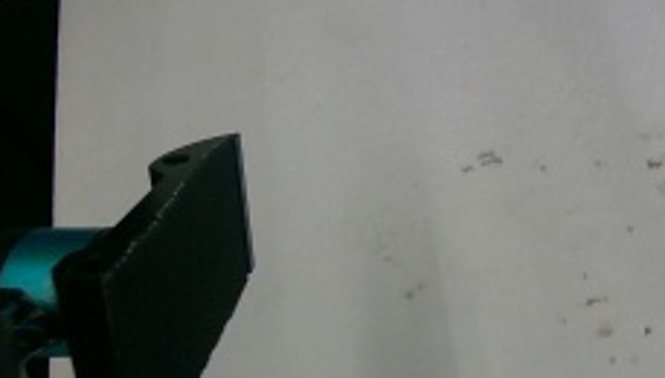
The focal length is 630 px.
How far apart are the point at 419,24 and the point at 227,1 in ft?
0.280

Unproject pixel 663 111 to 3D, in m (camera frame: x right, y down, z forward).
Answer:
(0.136, -0.031, 0.241)

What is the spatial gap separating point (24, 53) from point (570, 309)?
333 millimetres

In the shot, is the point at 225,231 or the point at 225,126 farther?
the point at 225,126

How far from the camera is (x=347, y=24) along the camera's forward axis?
0.272 meters

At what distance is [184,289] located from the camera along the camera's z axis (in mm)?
86

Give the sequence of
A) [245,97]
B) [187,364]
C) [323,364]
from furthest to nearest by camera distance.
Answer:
[245,97] → [323,364] → [187,364]

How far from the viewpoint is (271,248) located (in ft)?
0.781

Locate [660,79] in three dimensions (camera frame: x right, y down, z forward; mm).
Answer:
(138, -45, 247)

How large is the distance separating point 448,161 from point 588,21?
93 mm

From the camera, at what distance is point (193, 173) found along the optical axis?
8.9 centimetres

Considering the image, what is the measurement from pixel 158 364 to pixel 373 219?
16.3 cm

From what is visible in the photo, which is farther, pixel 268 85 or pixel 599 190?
pixel 268 85

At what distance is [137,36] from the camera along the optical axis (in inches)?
11.02

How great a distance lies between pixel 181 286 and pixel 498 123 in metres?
0.187

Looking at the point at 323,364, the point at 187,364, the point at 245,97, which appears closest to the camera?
the point at 187,364

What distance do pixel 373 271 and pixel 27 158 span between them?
0.226 metres

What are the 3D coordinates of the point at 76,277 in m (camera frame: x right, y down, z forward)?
(-0.025, 0.009, 0.070)

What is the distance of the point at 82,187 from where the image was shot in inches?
10.05

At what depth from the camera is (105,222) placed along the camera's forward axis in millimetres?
249

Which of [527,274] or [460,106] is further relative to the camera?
[460,106]

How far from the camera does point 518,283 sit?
0.223 m

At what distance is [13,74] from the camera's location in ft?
1.253
